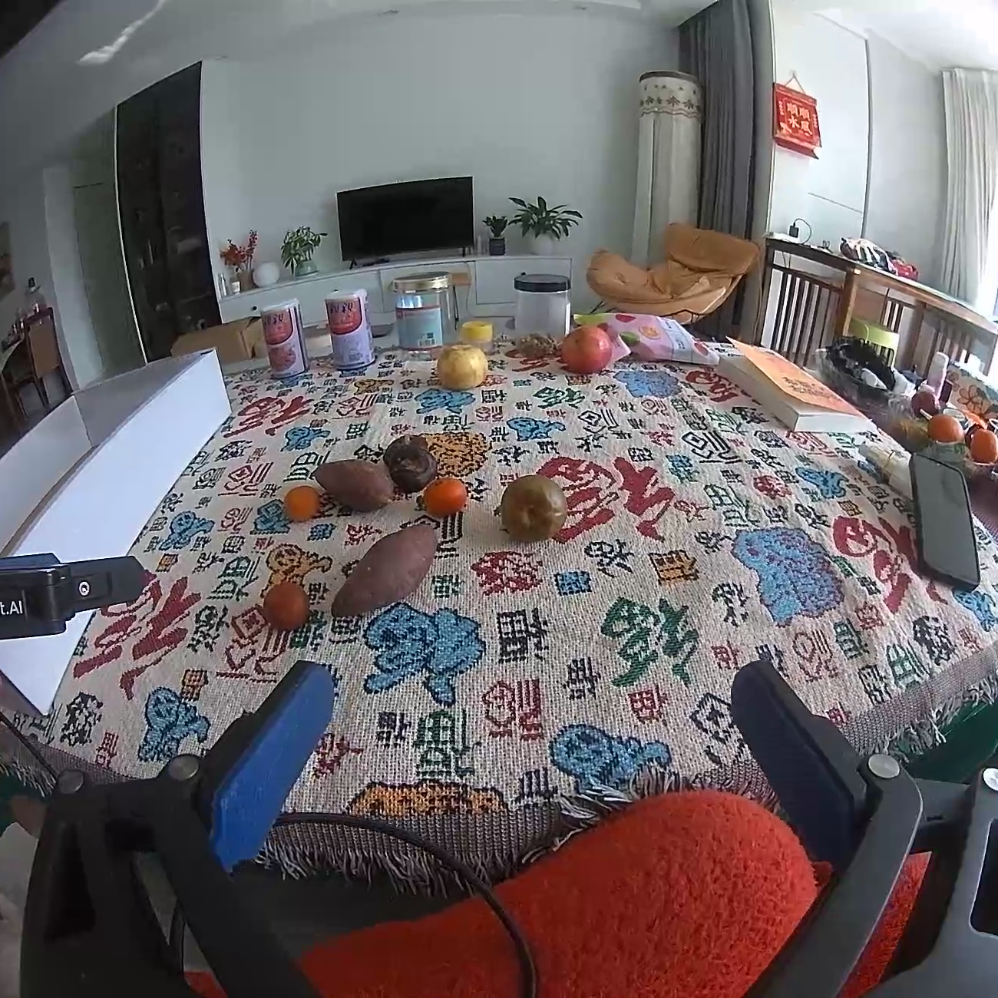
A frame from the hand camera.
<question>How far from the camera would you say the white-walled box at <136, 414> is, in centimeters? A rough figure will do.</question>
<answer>34 cm</answer>
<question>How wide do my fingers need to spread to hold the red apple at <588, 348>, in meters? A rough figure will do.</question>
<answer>0.07 m</answer>
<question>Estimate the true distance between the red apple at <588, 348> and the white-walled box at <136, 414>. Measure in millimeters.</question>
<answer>540 mm</answer>
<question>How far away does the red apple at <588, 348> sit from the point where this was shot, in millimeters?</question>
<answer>582 mm</answer>
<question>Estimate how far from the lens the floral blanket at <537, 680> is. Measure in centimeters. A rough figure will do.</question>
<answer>26 cm</answer>
